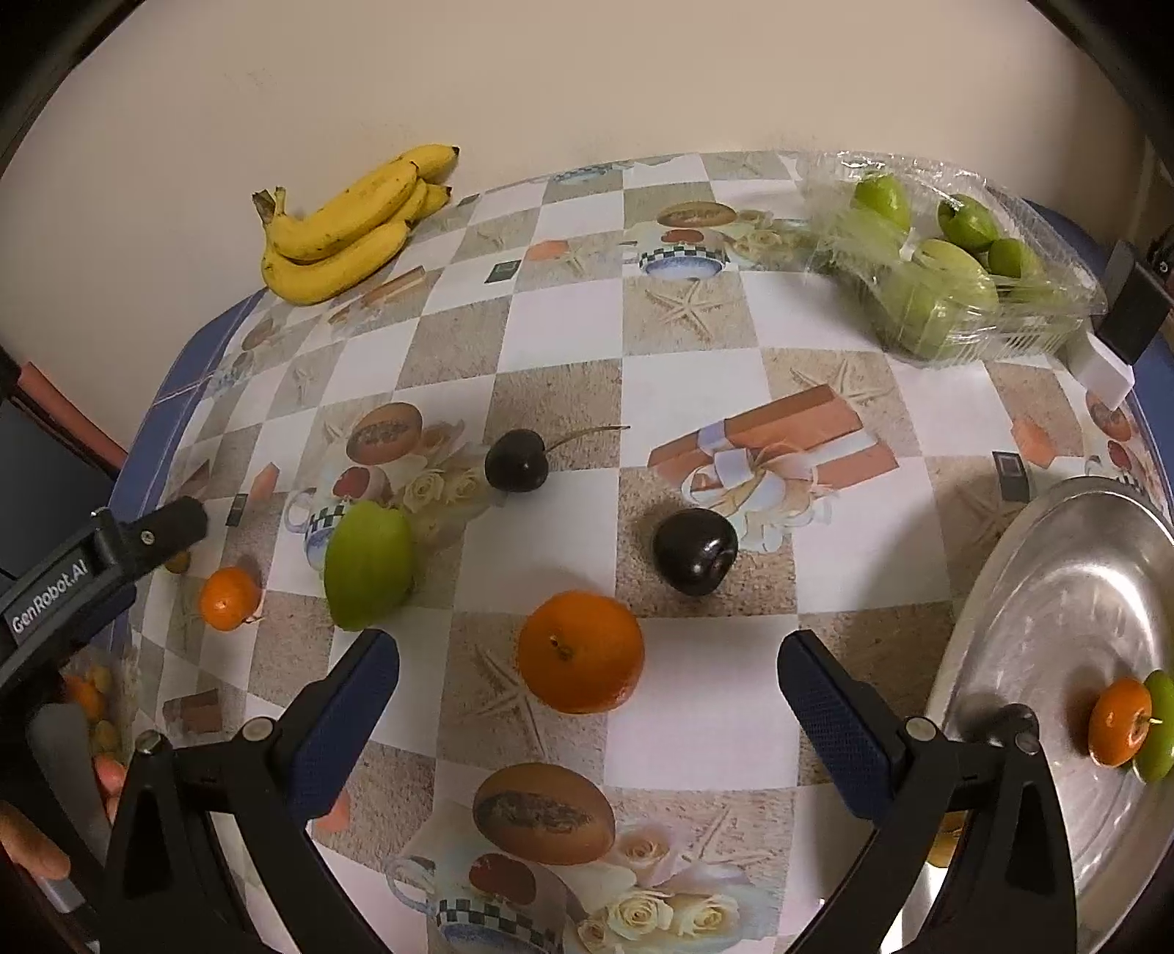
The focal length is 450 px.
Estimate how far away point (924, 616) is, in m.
0.127
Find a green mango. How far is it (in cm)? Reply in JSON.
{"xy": [882, 194], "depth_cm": 16.6}
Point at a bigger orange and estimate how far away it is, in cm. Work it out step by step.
Location: (580, 647)
Edge pixels: (517, 652), (643, 652)
Span in the image = 643 - 517 = 126 px
Real span ≈ 3.8 cm
Depth = focal length × real span / span in the image = 450 × 3.8 / 126 = 13.6 cm
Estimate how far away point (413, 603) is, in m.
0.180
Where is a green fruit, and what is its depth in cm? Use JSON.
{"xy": [368, 571], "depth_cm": 15.8}
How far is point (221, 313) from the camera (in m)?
0.456
